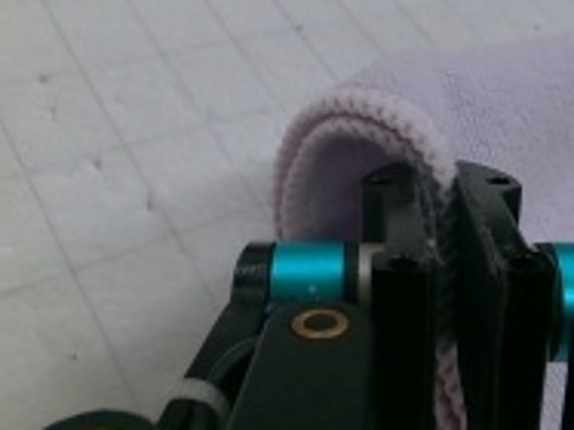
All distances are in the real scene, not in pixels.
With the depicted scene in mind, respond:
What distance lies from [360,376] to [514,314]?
0.023 metres

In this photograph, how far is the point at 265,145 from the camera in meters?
0.156

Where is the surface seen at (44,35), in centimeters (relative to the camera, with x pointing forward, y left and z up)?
(15.9, 5.5, 4.1)

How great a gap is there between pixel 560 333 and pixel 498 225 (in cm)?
1.5

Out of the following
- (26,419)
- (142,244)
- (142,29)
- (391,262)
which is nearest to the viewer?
(391,262)

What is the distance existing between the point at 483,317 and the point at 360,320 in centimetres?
1.9

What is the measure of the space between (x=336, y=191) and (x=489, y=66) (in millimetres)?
74

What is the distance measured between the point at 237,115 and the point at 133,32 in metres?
0.034

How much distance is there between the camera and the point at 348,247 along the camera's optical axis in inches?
3.32

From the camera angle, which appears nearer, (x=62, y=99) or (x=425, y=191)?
(x=425, y=191)

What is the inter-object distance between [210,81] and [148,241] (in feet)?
0.158

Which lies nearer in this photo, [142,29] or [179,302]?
[179,302]

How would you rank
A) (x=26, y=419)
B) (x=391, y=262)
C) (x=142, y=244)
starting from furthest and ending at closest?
(x=142, y=244) > (x=26, y=419) > (x=391, y=262)

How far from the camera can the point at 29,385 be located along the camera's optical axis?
114mm

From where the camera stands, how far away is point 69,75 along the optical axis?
0.154 meters

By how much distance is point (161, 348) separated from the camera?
0.401ft

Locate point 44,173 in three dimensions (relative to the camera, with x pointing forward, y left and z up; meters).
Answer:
(0.137, 0.047, 0.008)

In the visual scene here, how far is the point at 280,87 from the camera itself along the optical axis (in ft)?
0.551

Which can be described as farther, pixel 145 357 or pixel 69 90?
pixel 69 90

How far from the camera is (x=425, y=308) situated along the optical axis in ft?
0.245

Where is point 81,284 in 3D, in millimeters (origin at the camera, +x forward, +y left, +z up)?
(126, 36, -12)

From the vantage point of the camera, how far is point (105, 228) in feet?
0.439

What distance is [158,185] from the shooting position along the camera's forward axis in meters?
0.142
